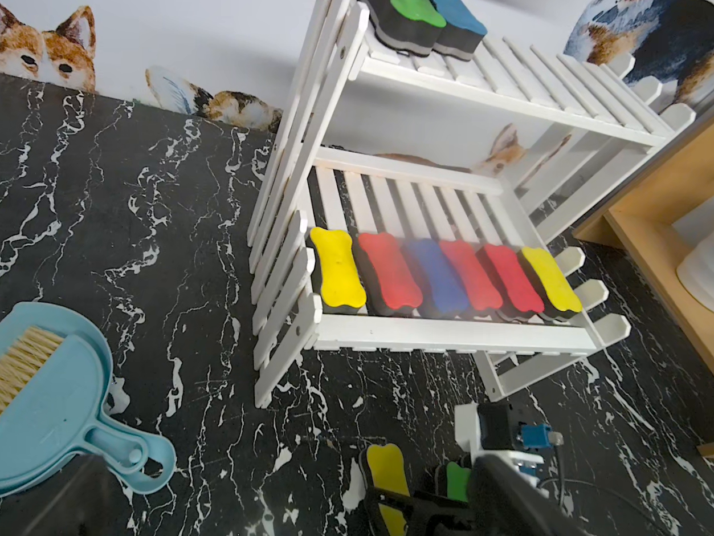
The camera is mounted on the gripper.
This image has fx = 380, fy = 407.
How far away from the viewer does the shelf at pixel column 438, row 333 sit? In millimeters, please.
The depth is 316 mm.
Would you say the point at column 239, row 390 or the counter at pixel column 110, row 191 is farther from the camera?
Probably the counter at pixel column 110, row 191.
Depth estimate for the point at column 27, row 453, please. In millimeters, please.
The depth is 249 mm.
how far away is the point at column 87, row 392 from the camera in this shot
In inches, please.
Maybe 11 in.
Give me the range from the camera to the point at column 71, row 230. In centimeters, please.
I'd estimate 37 cm.
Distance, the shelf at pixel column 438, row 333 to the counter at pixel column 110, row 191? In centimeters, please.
Estimated: 40 cm.
